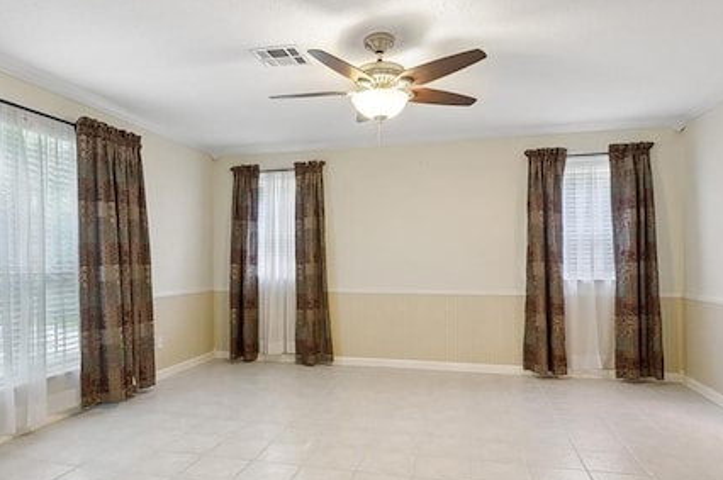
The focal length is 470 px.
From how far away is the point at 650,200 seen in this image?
473 centimetres

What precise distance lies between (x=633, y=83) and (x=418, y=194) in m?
2.26

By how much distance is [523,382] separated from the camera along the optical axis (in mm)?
4673

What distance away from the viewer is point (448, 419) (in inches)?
142

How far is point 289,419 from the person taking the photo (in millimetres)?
3584

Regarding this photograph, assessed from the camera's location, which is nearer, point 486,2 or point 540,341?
point 486,2

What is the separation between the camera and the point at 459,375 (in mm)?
4970

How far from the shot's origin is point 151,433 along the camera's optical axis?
3292mm

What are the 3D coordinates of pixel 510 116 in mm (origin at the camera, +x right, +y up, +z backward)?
(1398, 1161, -4604)

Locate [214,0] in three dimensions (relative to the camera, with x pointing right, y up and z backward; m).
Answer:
(-0.77, 1.24, -2.53)

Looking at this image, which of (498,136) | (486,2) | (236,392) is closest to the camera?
(486,2)

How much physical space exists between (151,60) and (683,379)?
5.45 m

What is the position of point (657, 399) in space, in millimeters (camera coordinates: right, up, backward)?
(2581, -1402, -4149)

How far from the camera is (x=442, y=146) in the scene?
5.34 m

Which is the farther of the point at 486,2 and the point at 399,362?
the point at 399,362

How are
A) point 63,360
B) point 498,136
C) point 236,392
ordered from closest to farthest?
point 63,360, point 236,392, point 498,136

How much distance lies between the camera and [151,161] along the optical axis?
487cm

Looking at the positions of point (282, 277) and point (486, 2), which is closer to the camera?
point (486, 2)

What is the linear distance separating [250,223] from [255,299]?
910 mm

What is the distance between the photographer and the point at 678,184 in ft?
15.8

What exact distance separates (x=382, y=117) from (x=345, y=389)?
2.65m

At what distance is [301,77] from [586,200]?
320cm

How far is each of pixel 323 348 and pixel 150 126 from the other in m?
3.01
